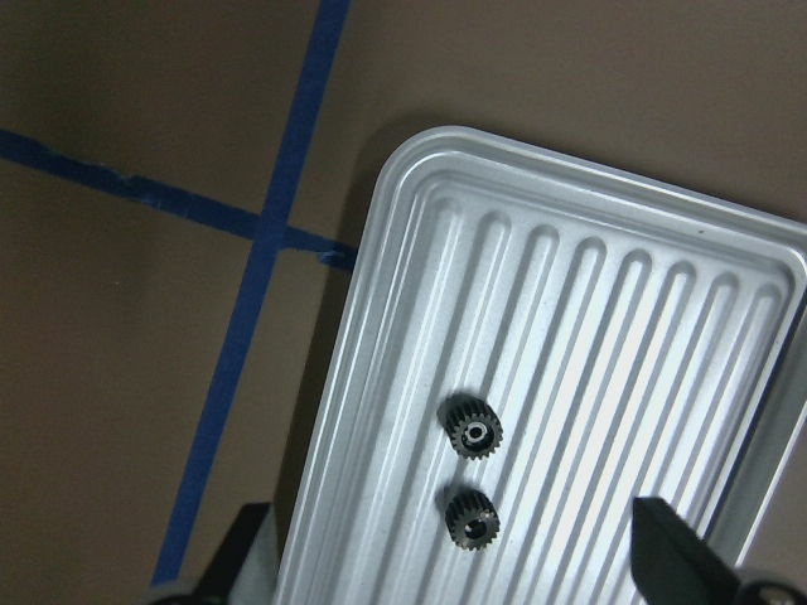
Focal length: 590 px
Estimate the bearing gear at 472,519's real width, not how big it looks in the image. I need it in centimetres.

2.0 centimetres

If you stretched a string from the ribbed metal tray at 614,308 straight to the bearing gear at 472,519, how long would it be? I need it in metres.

0.105 metres

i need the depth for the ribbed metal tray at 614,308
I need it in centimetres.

24.0 centimetres

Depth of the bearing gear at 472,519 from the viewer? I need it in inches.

9.5 inches

